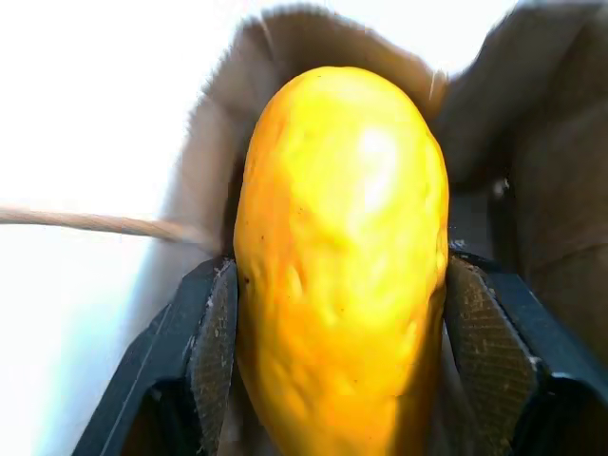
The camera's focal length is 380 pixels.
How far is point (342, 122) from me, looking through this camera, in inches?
Maybe 3.0 in.
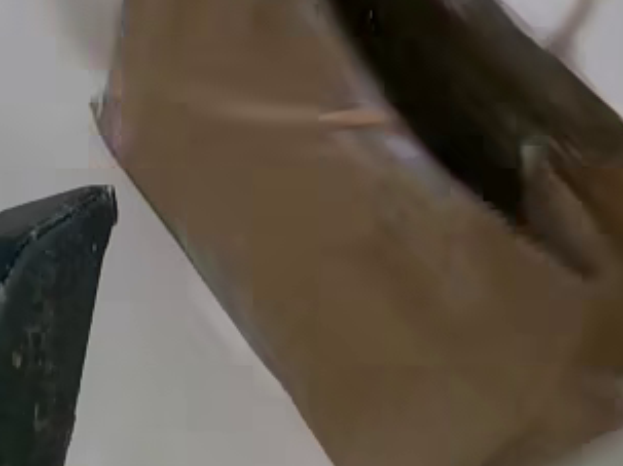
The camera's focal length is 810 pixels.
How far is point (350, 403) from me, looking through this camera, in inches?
Maybe 9.7 in.
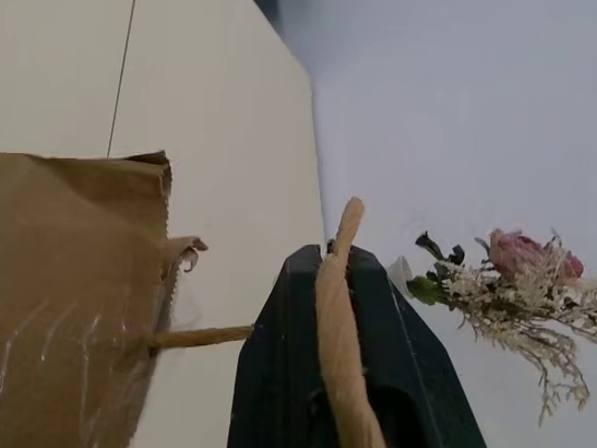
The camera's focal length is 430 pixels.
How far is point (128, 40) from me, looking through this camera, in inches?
Maybe 14.1 in.
